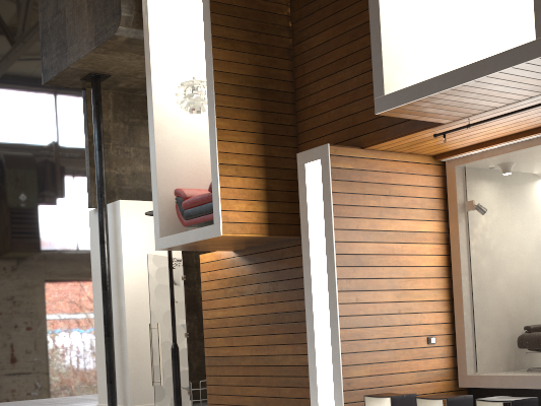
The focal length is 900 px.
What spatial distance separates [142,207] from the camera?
45.3 feet

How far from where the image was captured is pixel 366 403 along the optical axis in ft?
29.6

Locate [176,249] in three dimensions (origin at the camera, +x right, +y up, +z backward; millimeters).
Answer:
(-1206, -592, -11516)

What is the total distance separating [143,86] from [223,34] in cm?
407

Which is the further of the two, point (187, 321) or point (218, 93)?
point (187, 321)

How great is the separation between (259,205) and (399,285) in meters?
1.90

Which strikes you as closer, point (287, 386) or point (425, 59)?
point (425, 59)

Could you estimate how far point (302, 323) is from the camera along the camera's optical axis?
427 inches

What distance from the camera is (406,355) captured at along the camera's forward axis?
33.0 ft

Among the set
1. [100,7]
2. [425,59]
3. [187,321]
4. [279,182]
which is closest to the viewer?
[425,59]

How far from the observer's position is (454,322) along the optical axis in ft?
34.6

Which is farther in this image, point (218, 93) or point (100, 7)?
point (100, 7)

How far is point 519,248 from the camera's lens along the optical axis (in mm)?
11130

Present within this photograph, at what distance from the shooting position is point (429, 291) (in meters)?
10.4

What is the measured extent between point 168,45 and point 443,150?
3901 millimetres

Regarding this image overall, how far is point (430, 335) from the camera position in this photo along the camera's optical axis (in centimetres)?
1034

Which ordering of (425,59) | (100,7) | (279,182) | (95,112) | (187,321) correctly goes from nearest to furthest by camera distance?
(425,59)
(279,182)
(100,7)
(95,112)
(187,321)

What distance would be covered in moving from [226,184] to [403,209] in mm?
2042

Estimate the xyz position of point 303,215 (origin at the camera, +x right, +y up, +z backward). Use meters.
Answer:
(0.38, -0.15, -10.12)

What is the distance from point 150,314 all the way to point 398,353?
4.14m

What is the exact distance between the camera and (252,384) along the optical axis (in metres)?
11.7

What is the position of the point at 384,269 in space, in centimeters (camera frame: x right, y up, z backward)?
(127, -74, -1004)

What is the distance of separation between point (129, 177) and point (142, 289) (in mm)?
2021
